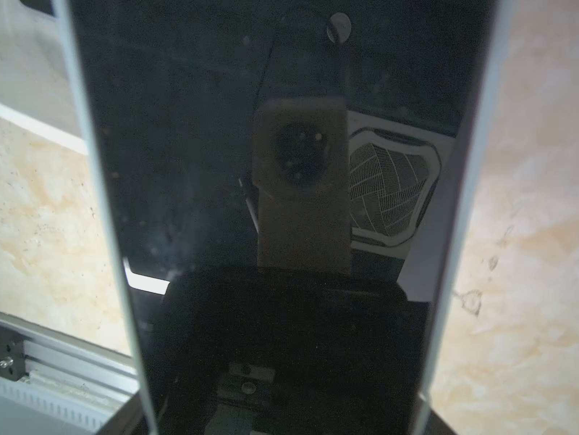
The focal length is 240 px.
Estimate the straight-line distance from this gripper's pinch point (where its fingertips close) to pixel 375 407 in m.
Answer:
0.041

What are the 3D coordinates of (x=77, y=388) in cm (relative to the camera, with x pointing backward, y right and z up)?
(-30.5, -28.8, -21.6)

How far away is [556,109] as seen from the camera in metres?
0.185

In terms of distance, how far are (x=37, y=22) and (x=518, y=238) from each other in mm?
439

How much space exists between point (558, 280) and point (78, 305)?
0.489 meters

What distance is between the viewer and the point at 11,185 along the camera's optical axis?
25.9 centimetres

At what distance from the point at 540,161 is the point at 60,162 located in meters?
0.429

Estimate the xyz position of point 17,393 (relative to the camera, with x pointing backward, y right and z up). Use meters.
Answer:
(-0.320, -0.395, -0.237)

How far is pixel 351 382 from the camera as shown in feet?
0.213

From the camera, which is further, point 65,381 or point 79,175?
point 65,381

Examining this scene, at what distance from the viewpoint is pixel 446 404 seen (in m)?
0.246

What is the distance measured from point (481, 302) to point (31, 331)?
0.518 meters

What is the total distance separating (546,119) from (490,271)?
112 mm

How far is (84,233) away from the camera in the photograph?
26.0cm

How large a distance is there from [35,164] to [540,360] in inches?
20.76

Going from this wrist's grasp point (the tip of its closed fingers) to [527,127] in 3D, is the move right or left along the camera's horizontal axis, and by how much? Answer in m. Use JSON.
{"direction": "right", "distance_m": 0.176}

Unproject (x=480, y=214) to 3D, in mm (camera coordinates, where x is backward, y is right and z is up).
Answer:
(-206, 153, 2)

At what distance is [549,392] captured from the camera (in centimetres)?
23.0

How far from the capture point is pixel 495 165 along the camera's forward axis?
0.646ft

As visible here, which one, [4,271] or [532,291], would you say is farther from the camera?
[4,271]

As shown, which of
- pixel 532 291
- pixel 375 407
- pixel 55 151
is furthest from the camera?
pixel 55 151

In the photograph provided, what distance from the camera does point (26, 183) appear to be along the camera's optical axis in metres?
0.256

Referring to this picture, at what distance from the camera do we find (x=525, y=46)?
180 mm

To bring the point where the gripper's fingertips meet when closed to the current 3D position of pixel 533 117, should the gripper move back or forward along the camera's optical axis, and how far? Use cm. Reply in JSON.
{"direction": "forward", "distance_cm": 9.5}

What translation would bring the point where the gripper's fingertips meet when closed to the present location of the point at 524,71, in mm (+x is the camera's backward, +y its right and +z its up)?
(-90, 167, 149)

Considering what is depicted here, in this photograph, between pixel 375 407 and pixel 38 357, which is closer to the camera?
pixel 375 407

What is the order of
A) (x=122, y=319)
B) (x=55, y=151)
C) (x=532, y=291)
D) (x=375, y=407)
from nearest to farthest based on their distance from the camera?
1. (x=375, y=407)
2. (x=532, y=291)
3. (x=55, y=151)
4. (x=122, y=319)
